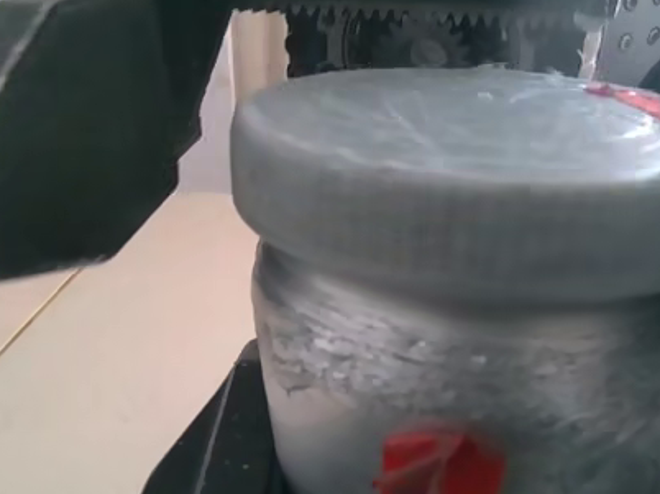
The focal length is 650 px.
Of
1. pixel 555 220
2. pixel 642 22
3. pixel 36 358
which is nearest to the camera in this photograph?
pixel 555 220

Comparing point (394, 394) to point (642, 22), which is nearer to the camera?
point (394, 394)

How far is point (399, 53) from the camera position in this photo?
0.10 metres

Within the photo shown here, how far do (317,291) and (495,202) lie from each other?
17 millimetres

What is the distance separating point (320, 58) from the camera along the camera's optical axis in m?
0.10

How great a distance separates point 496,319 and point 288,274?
0.061 feet

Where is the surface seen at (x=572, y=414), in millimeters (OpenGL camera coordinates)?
(20, -14, -52)

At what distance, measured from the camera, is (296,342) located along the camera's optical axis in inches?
2.27

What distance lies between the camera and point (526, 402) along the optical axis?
0.05m

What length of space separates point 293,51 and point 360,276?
0.07 metres

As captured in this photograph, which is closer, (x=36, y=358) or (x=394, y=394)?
(x=394, y=394)

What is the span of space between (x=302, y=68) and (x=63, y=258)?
0.06 m

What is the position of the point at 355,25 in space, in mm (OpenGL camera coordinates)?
(4, 33, -99)

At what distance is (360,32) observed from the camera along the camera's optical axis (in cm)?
10.0

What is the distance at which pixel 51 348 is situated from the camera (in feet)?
1.35

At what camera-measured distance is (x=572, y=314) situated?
5.2cm

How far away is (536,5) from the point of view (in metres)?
0.09

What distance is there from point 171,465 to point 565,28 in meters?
0.08

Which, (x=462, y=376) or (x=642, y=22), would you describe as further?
(x=642, y=22)

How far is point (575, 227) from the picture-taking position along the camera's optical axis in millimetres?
51

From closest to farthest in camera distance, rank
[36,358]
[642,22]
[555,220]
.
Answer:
[555,220] → [642,22] → [36,358]

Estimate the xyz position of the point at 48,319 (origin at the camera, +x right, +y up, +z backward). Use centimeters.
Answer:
(-19.1, -5.0, -44.9)
